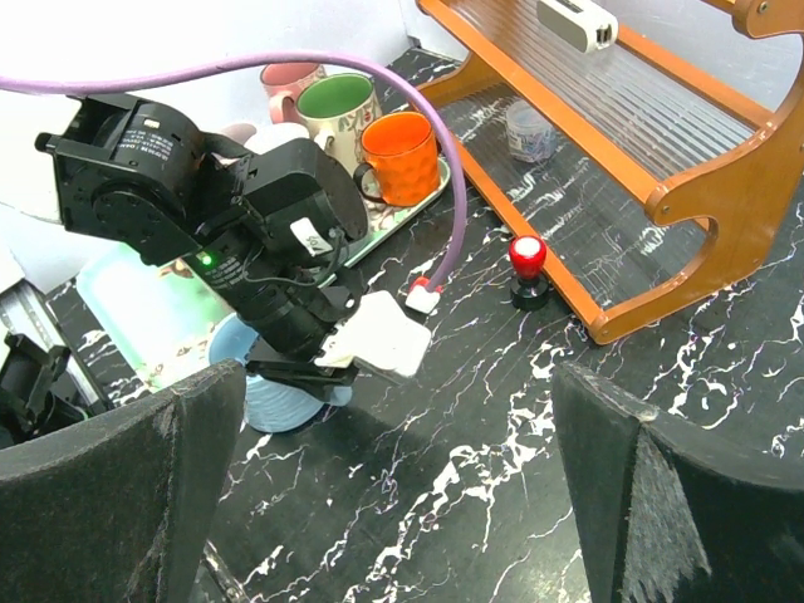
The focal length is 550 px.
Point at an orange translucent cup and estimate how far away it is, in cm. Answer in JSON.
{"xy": [398, 145], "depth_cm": 66.8}
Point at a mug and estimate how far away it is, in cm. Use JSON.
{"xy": [288, 78], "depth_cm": 71.6}
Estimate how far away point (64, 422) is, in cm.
53.8
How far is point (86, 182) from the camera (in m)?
0.285
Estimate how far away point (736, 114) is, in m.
0.447
